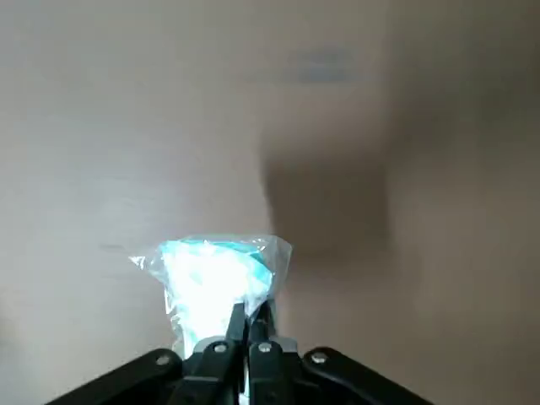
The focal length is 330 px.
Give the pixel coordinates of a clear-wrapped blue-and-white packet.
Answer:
(214, 283)

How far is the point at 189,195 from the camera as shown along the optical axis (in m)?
0.227

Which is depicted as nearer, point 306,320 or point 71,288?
point 306,320

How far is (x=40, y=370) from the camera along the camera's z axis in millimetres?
316

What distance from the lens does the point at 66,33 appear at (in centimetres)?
19.9

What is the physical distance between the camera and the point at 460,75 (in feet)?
0.586

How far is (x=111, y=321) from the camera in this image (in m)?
0.280

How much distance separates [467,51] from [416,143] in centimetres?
5.3

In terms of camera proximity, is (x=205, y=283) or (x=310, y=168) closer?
(x=205, y=283)

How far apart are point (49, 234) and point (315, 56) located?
239 millimetres

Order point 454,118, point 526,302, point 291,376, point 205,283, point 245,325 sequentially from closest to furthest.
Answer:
point 291,376 → point 245,325 → point 205,283 → point 454,118 → point 526,302

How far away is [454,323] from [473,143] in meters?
0.131

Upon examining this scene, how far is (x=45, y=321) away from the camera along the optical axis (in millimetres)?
291

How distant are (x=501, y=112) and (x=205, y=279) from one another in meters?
0.187

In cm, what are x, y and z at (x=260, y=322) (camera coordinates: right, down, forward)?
(-0.4, 4.7, 12.9)

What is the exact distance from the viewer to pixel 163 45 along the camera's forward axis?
194 mm

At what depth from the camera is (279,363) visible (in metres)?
0.098

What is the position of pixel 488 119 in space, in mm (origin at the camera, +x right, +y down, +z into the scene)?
(124, -48, 184)
